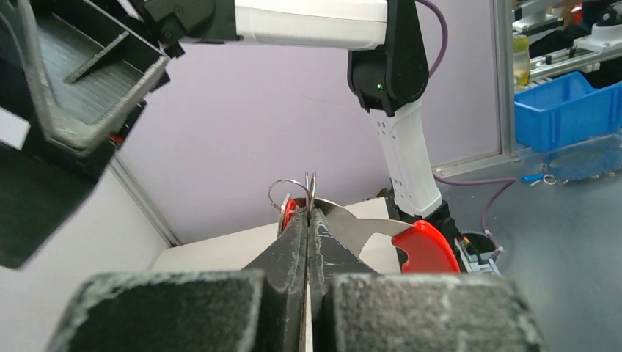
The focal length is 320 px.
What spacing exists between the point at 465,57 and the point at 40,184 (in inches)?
30.50

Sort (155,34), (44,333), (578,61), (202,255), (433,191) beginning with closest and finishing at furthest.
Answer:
1. (155,34)
2. (433,191)
3. (44,333)
4. (202,255)
5. (578,61)

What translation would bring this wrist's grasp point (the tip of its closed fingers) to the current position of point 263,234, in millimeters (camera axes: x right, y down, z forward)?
(-135, 141, 729)

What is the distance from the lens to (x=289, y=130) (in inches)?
32.58

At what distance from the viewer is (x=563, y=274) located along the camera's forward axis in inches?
19.59

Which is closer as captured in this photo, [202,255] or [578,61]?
[202,255]

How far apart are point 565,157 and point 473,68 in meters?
0.29

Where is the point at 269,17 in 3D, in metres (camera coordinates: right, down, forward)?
(-0.040, -0.149, 0.293)

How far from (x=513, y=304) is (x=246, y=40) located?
0.31 m

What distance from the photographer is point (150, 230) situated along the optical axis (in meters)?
0.98

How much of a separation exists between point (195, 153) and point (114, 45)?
2.471 ft

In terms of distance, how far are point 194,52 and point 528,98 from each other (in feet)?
2.82

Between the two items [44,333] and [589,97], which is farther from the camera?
[589,97]

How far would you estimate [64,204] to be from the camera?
0.639 feet

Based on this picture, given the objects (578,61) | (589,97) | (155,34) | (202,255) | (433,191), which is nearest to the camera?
(155,34)

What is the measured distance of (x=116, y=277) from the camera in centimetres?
3.4

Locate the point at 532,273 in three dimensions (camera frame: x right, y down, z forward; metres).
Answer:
(0.363, 0.160, 0.517)

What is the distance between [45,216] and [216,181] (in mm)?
746

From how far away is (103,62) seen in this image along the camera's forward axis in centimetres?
15.6

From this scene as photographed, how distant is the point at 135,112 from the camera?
0.702ft

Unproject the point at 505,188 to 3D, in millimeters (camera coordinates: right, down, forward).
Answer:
(429, 26, 699)

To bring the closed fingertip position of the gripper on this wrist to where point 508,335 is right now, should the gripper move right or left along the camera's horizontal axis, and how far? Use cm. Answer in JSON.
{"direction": "right", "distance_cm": 2.0}

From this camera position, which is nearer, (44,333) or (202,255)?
(44,333)

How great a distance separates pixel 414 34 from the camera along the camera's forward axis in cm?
36.4

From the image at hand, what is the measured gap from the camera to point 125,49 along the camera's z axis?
0.17m

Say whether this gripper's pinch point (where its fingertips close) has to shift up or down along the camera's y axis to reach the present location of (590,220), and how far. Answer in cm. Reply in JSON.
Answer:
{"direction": "down", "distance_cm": 6.0}

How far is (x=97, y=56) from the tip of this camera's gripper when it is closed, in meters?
0.13
